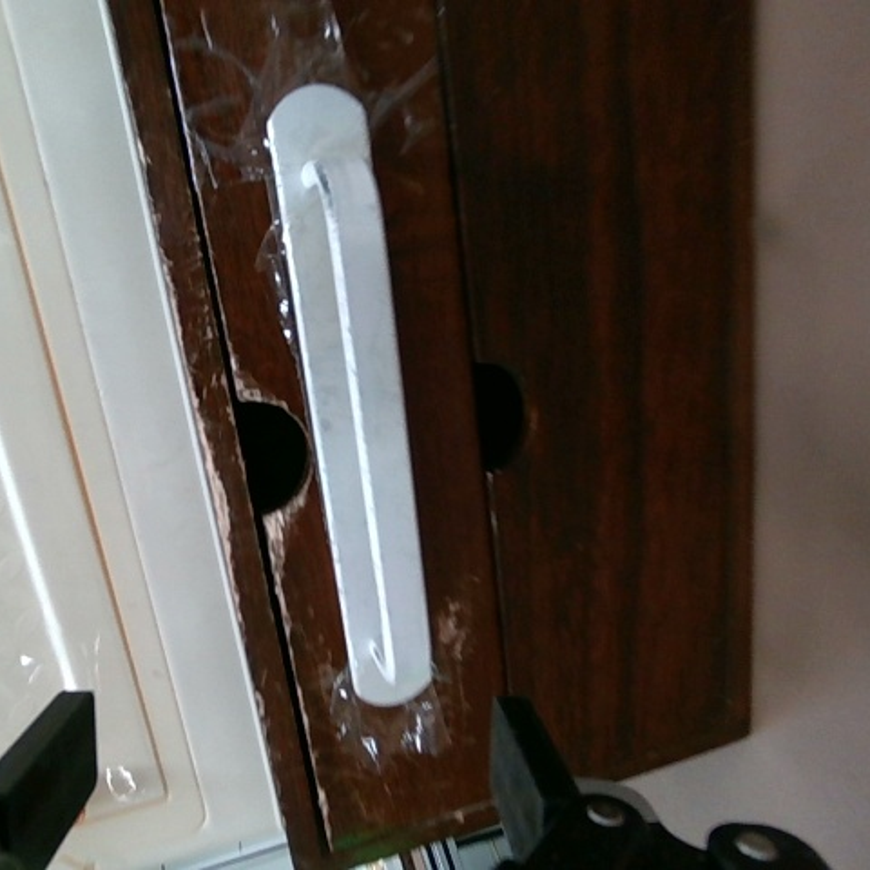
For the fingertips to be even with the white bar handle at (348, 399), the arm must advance 6.9 cm.
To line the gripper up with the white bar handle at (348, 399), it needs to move 1.6 cm to the right.
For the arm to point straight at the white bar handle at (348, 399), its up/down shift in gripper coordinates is 5.6 cm up.
